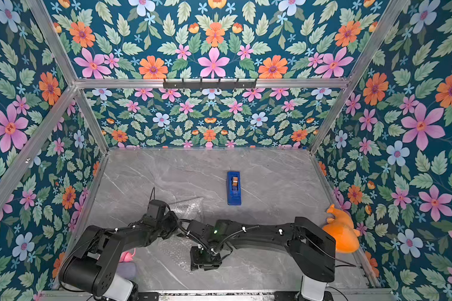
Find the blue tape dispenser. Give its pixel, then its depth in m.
(233, 178), 1.011 m
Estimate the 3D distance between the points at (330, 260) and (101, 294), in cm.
49.4
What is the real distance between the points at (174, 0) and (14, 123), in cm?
64.7
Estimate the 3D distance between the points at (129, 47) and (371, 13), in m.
0.880
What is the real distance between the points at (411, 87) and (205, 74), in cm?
70.7
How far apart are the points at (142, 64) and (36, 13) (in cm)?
36.9
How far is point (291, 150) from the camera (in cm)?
123.0
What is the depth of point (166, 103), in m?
1.046
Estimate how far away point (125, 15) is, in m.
0.764
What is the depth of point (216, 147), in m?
1.255
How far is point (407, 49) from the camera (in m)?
0.713
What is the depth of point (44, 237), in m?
0.807
